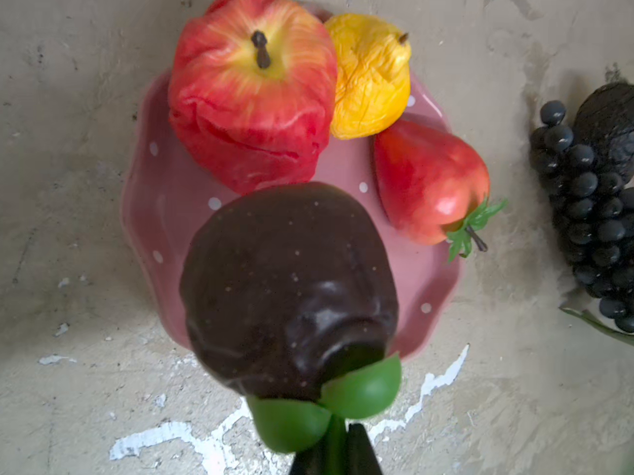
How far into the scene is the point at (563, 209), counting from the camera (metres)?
Around 0.278 m
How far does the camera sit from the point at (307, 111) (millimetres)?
Around 121 mm
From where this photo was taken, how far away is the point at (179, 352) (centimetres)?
Around 17.2 cm
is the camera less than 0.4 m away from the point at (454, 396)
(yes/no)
Yes
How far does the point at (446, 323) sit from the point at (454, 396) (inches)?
Around 2.0 in
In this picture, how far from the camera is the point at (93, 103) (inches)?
Around 6.6 in
